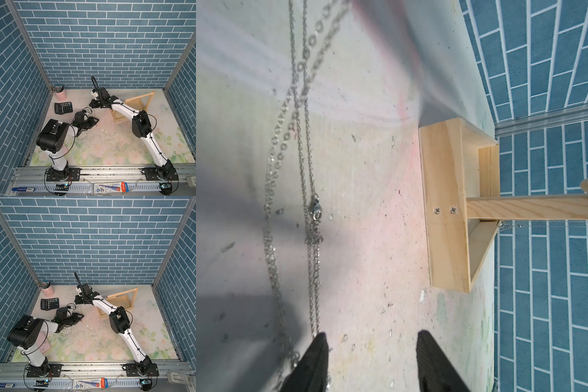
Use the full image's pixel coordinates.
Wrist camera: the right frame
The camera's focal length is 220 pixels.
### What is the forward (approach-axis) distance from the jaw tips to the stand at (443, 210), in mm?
123 millimeters

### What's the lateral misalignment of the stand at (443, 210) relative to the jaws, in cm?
right by 6.7 centimeters

